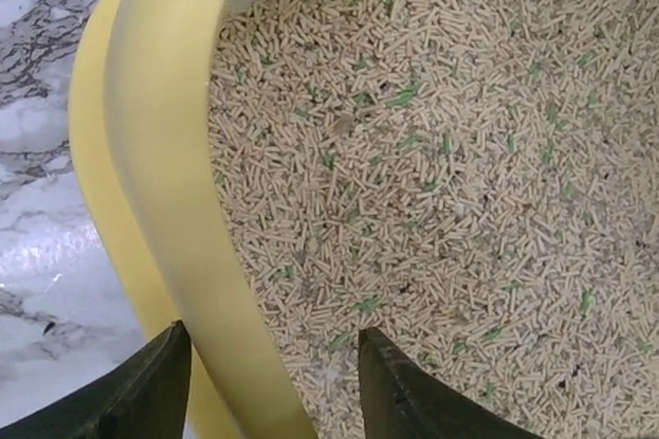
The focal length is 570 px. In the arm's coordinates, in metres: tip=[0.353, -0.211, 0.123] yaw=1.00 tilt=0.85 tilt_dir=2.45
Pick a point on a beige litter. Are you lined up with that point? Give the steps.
Beige litter: pixel (456, 153)
Spot straight below the gripper: (274, 338)
Gap right in the image ≈ 0.085 m
Gap up in the image ≈ 0.064 m
Image right, in the arm's axes = (cos(yaw), sin(yaw)) = (cos(1.00), sin(1.00)) = (0.540, 0.841)
Image up, in the arm's axes = (-sin(yaw), cos(yaw)) = (-0.841, 0.540)
Move = gap right * image right + gap up * image up = 0.085 * (0.540, 0.841) + 0.064 * (-0.841, 0.540) = (-0.008, 0.106) m
Target = tip + move = (0.353, -0.211) + (-0.008, 0.106) = (0.345, -0.105) m
Distance to move = sqrt((-0.008)^2 + 0.106^2) = 0.106 m
Lined up (within 0.02 m)? 0.106 >= 0.02, so no
